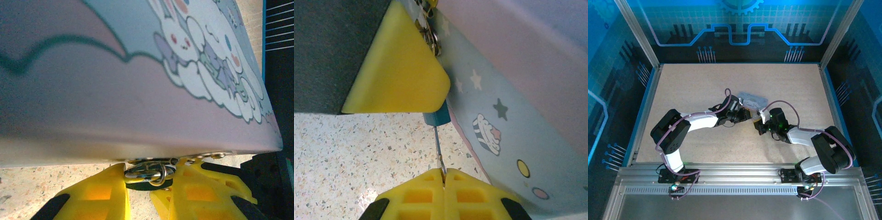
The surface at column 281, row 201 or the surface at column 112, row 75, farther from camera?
the surface at column 281, row 201
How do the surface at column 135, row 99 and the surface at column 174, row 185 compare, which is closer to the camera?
the surface at column 135, row 99
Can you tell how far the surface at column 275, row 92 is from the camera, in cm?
51.3 cm
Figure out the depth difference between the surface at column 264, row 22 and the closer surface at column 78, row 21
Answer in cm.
45.2 cm
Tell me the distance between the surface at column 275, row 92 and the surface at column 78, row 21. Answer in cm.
61.6 cm
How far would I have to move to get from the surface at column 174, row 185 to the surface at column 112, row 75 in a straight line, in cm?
5.1 cm
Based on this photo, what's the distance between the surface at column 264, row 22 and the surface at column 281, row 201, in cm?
53.2 cm
